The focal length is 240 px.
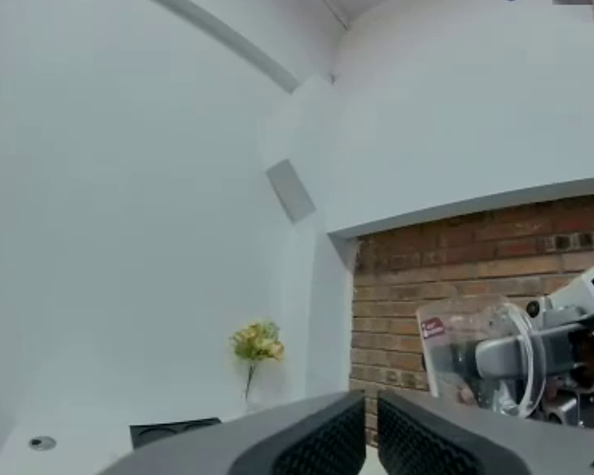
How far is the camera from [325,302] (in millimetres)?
802

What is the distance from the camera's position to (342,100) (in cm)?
108.1

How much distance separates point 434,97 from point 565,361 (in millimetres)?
882

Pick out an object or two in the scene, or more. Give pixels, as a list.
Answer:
- cup (464,353)

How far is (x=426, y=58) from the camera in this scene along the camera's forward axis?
78.1cm

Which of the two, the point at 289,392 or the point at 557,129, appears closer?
the point at 557,129

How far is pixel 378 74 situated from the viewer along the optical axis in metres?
0.963

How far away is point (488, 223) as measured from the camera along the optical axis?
1.828 feet

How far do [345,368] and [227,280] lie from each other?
1.682 feet

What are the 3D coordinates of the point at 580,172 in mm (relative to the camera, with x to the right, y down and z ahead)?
(602, -187, 305)

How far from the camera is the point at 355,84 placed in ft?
3.474

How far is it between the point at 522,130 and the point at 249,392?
3.562ft

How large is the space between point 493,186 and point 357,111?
26.86 inches

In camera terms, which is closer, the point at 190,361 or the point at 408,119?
the point at 190,361

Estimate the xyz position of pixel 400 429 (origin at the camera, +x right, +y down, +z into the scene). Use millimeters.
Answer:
(36, 75, 70)

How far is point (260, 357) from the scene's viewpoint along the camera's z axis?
0.651 meters

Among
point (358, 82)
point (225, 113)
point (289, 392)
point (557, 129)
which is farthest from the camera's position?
point (358, 82)

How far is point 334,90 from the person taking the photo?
1.058 meters
